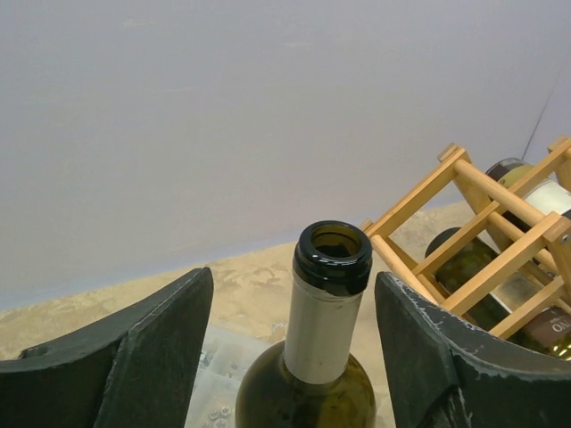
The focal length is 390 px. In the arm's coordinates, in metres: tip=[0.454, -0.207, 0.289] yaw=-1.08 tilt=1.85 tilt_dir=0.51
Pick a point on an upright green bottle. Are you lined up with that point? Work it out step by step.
Upright green bottle: at (321, 347)
Where the gripper would land if it went straight down: (292, 279)
Gap right in the picture ~ 0.014 m
Gap up in the picture ~ -0.008 m
Picture right, in the arm's axes = (cos(yaw), sin(yaw)) = (cos(-1.08), sin(-1.08)) = (0.471, -0.882)
Picture up, in the arm's axes = (-sin(yaw), cos(yaw)) = (0.882, 0.471)
Move = gap right * picture right + gap up * picture up = 0.014 * (0.471, -0.882) + (-0.008) * (0.882, 0.471) = (0.000, -0.016) m
Goal = tip + move = (0.454, -0.207) + (0.000, -0.016) = (0.454, -0.223) m
Length of the move = sqrt(0.000**2 + (-0.016)**2) = 0.016 m
Lined up (within 0.02 m)? 0.016 < 0.02, so yes
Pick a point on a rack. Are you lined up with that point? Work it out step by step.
Rack: at (499, 197)
Where the gripper would land if it went straight down: (292, 279)
Gap right in the picture ~ 0.164 m
Gap up in the picture ~ 0.158 m
Picture right, in the arm's axes = (cos(yaw), sin(yaw)) = (cos(-1.08), sin(-1.08)) = (0.471, -0.882)
Picture up, in the arm's axes = (-sin(yaw), cos(yaw)) = (0.882, 0.471)
Move = gap right * picture right + gap up * picture up = 0.164 * (0.471, -0.882) + 0.158 * (0.882, 0.471) = (0.217, -0.070) m
Goal = tip + move = (0.454, -0.207) + (0.217, -0.070) = (0.671, -0.277) m
Length of the move = sqrt(0.217**2 + (-0.070)**2) = 0.228 m
Lined up (within 0.02 m)? 0.228 >= 0.02, so no
